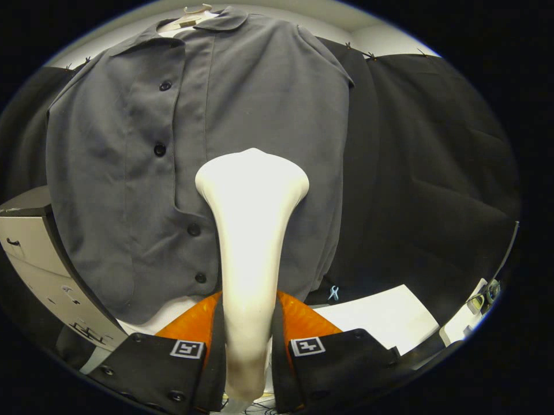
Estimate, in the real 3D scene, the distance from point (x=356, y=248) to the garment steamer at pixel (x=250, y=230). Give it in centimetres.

112.6

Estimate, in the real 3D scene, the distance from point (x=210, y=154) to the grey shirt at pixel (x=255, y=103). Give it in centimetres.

9.1

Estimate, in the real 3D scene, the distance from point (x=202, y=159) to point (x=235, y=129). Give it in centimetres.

5.5

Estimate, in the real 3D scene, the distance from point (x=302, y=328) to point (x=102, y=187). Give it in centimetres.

27.9

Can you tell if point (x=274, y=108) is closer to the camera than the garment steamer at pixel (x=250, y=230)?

No.

